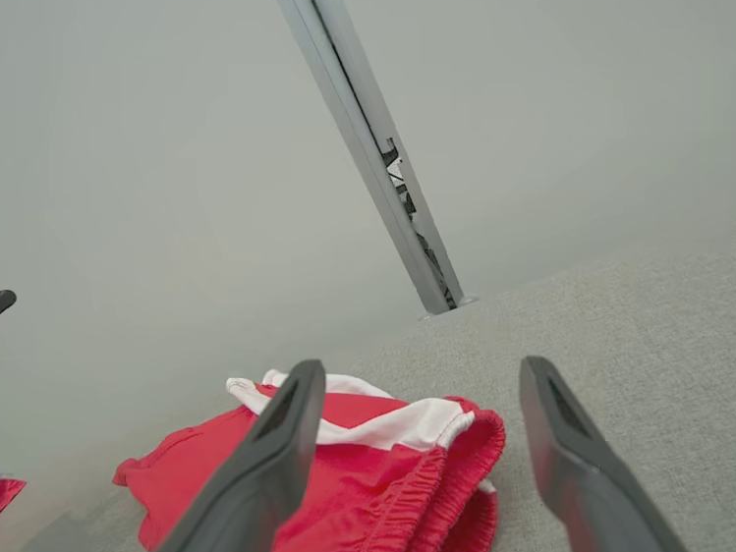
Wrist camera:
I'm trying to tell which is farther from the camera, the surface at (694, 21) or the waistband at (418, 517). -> It's the surface at (694, 21).
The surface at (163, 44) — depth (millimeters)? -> Roughly 657 mm.
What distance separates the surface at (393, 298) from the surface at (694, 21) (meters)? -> Estimated: 0.542 m.
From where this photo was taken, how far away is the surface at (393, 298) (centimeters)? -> Somewhere near 76.9 cm.
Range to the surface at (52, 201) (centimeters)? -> That's 76.2 cm.
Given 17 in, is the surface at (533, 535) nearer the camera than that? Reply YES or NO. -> YES.
